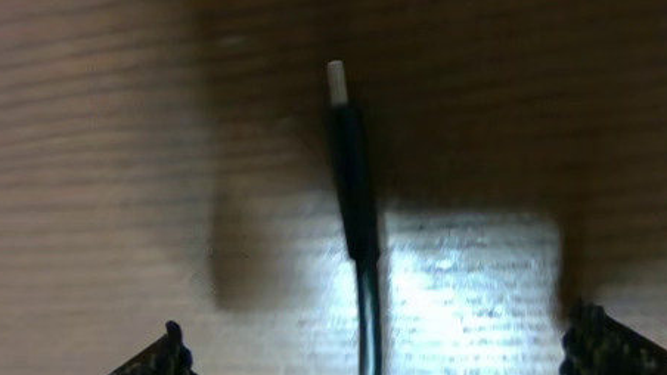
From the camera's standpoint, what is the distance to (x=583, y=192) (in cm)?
8.7

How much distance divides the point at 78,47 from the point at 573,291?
0.108m

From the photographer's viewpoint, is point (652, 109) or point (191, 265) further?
point (191, 265)

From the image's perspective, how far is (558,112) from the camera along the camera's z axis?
0.271 ft

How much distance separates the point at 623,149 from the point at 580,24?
0.94 inches

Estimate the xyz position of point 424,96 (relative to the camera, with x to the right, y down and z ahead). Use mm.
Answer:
(17, -16, 86)

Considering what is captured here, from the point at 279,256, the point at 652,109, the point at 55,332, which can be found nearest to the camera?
the point at 652,109

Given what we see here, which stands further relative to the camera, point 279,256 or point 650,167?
point 279,256

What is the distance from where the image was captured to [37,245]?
0.374 feet

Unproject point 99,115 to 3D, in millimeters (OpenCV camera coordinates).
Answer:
(-47, -14, 99)

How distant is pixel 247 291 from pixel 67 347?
0.054m

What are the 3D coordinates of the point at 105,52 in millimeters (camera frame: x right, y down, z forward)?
(-43, -26, 93)

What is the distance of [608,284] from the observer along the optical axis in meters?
0.092

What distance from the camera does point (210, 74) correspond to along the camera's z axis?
9.1 centimetres

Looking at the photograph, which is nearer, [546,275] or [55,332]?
[546,275]

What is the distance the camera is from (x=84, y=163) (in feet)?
0.339

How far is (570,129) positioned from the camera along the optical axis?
3.28 inches

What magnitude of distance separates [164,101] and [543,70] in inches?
2.78

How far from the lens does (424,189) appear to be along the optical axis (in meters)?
0.092

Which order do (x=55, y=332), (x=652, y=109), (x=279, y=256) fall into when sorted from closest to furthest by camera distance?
(x=652, y=109), (x=279, y=256), (x=55, y=332)

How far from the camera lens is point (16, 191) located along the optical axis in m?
0.109

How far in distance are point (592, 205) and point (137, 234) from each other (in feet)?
0.309
